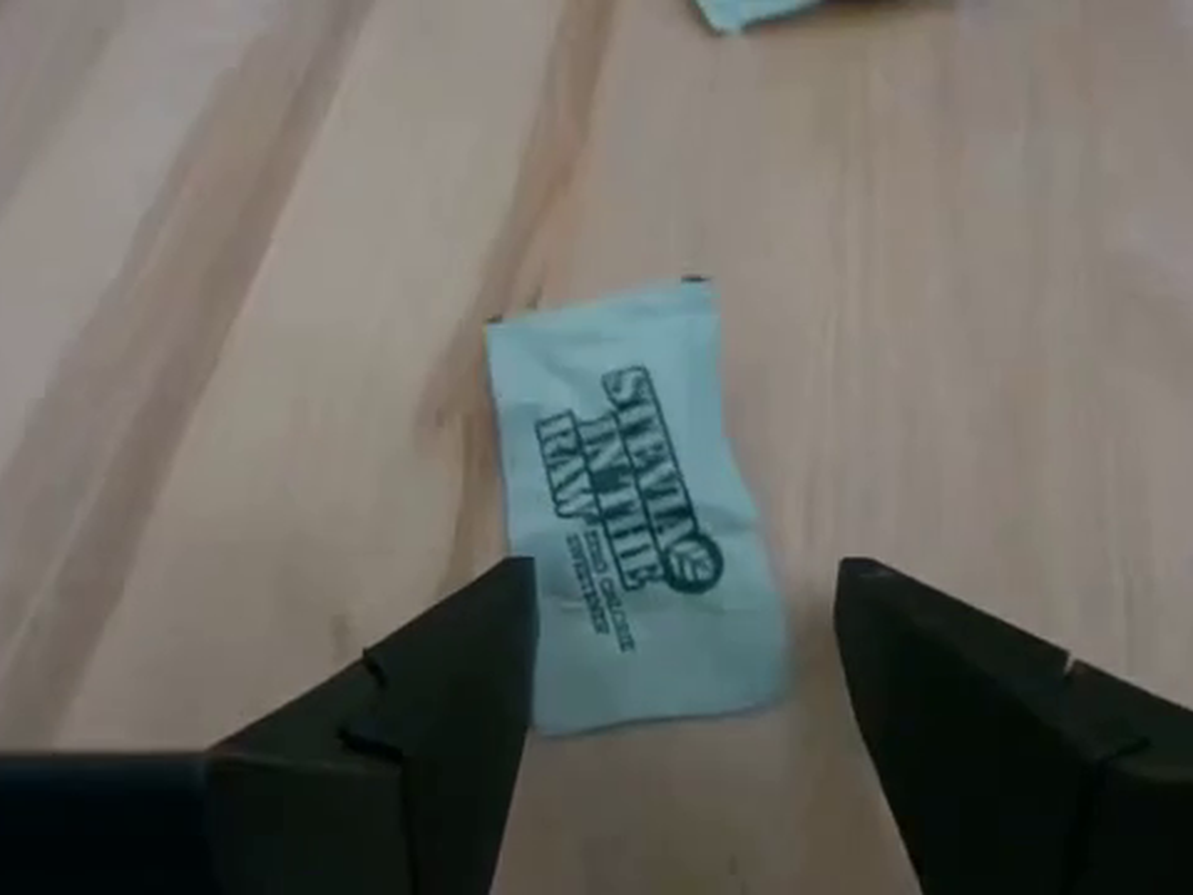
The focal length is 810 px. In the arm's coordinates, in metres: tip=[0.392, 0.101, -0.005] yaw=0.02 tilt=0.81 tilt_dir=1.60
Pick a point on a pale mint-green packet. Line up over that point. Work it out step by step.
Pale mint-green packet: at (632, 508)
Spot straight below the gripper: (682, 590)
Offset right in the image ≈ -0.007 m
Offset up in the image ≈ 0.012 m
Image right, in the arm's axes = (cos(yaw), sin(yaw)) = (cos(0.02), sin(0.02)) = (1.000, 0.020)
Image up, in the arm's axes = (-sin(yaw), cos(yaw)) = (-0.020, 1.000)
Move = offset right × image right + offset up × image up = -0.007 × (1.000, 0.020) + 0.012 × (-0.020, 1.000) = (-0.007, 0.012) m
Goal = tip + move = (0.392, 0.101) + (-0.007, 0.012) = (0.385, 0.113) m
Length of the move = √((-0.007)² + 0.012²) = 0.014 m
Lined up already (within 0.02 m)? 0.014 < 0.02, so yes
